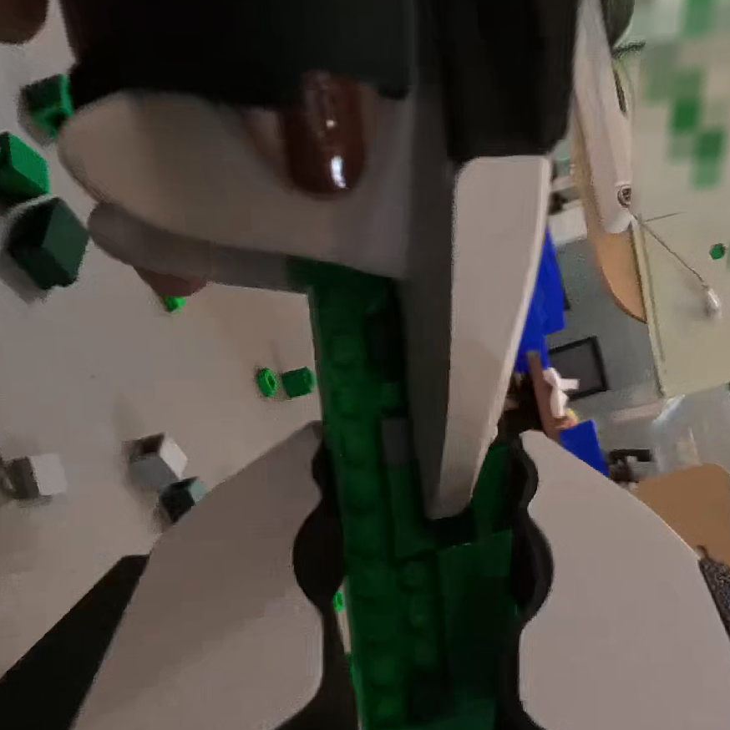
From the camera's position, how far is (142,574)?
8.8 centimetres

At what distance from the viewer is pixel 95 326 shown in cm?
16.8

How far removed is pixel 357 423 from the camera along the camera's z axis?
0.11 metres

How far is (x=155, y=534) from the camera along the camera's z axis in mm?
162

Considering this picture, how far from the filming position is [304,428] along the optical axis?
123 millimetres

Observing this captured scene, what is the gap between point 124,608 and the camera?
83 mm

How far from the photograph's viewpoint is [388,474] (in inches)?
4.44

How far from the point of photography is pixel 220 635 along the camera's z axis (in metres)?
0.08

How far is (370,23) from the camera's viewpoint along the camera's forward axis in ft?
0.28
